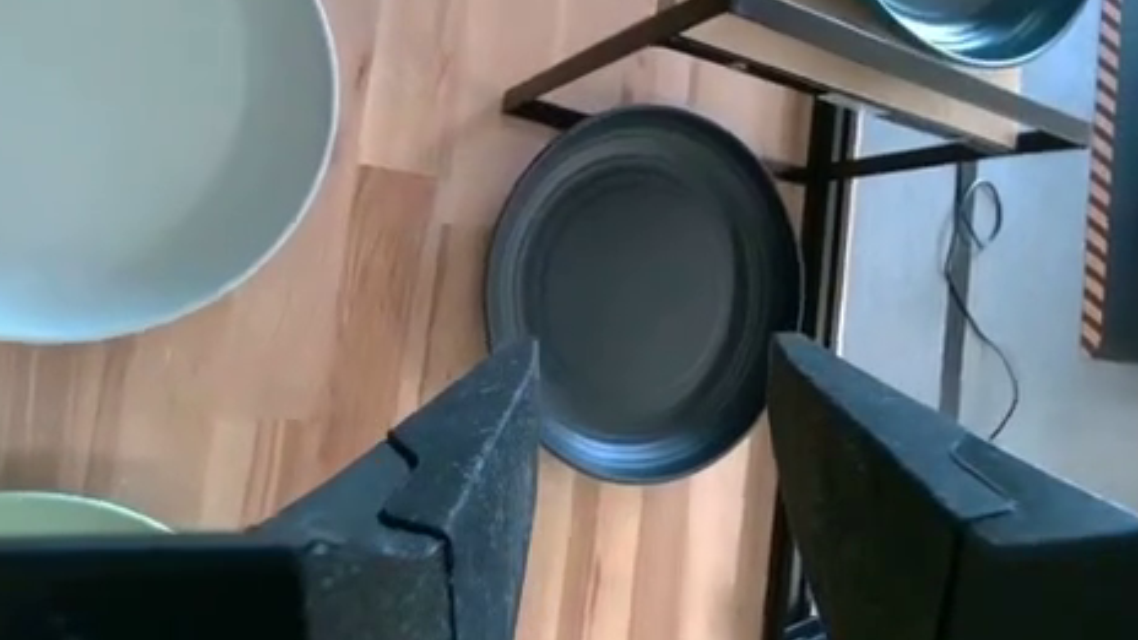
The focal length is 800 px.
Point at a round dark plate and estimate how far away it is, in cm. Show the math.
Pixel: (646, 258)
Endpoints: (564, 135), (730, 446)
Apparent span = sqrt((730 - 564)**2 + (446 - 135)**2) = 353 px
Actual span ~ 19.3 cm
Depth = focal length * actual span / apparent span = 800 * 19.3 / 353 = 43.7 cm
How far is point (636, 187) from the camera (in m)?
0.431
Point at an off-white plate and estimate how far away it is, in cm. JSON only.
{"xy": [62, 60], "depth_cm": 30.9}
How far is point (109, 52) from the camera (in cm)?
31.7
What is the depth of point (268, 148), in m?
0.338
